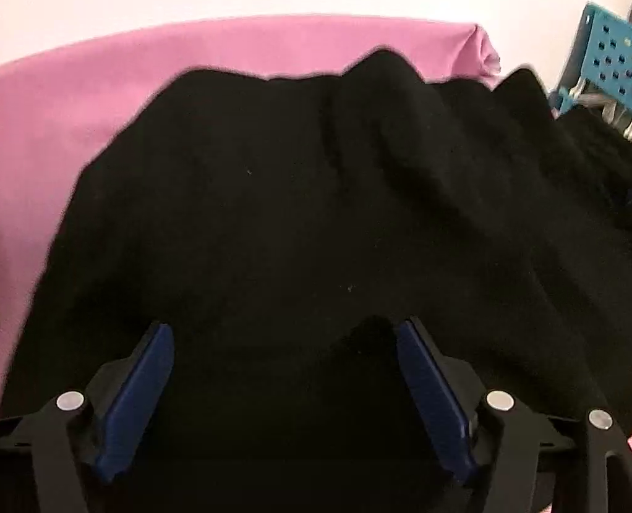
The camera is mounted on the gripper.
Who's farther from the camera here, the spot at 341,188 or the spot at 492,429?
spot at 341,188
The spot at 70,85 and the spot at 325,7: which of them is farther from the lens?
spot at 325,7
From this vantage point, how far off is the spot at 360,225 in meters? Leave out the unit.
0.143
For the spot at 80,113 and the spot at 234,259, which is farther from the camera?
spot at 80,113
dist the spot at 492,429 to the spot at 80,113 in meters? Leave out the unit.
0.324
